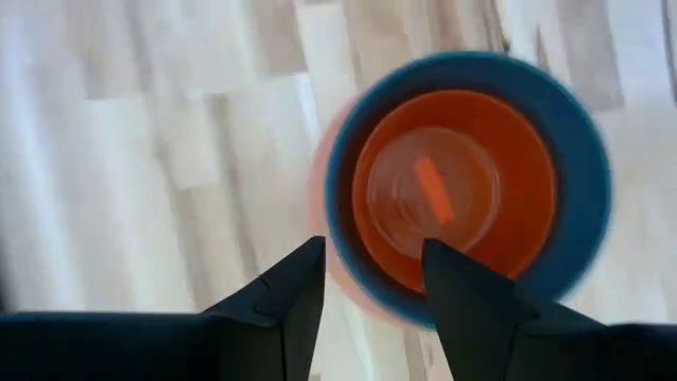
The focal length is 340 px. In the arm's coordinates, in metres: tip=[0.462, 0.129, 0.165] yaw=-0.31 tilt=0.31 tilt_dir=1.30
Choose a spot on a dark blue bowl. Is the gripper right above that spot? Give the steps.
Dark blue bowl: pixel (482, 72)
Spot straight below the gripper: (356, 204)
Gap right in the image: about 0.095 m
Gap up in the image: about 0.106 m
Image right, in the arm's axes = (cos(yaw), sin(yaw)) = (cos(-0.31), sin(-0.31)) = (0.952, -0.305)
Image up, in the arm's axes = (-sin(yaw), cos(yaw)) = (0.305, 0.952)
Move = gap right * image right + gap up * image up = 0.095 * (0.952, -0.305) + 0.106 * (0.305, 0.952) = (0.123, 0.072) m
New position = tip + move = (0.462, 0.129) + (0.123, 0.072) = (0.585, 0.201) m
Length of the move = sqrt(0.123^2 + 0.072^2) = 0.143 m
Lined up (within 0.02 m)? 0.143 >= 0.02, so no
